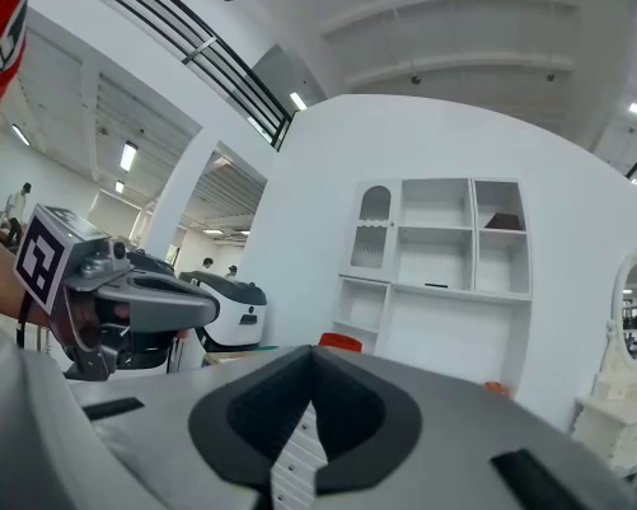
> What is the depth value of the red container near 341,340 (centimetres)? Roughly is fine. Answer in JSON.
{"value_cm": 79}
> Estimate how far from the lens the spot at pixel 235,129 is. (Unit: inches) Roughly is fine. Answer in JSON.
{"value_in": 68}
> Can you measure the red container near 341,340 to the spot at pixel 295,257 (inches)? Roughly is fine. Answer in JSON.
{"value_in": 35}
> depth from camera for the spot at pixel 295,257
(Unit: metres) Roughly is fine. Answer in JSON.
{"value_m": 1.56}
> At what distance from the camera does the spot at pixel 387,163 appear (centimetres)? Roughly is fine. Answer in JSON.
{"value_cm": 137}
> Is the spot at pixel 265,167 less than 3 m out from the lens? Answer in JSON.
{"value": true}
